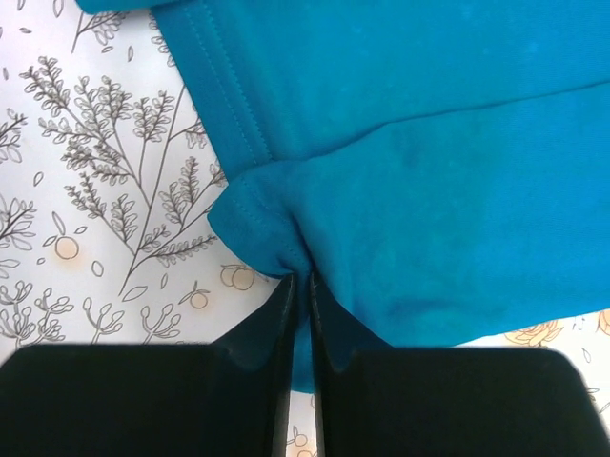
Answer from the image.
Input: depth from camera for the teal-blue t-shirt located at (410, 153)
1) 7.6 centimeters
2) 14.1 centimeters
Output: 2
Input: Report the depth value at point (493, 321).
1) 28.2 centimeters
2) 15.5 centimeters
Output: 2
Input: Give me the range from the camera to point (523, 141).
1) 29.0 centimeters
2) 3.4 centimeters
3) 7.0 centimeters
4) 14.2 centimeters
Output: 4
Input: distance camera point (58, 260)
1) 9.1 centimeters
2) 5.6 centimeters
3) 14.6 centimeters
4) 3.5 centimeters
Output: 3
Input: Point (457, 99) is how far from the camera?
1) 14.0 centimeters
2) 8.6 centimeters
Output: 1
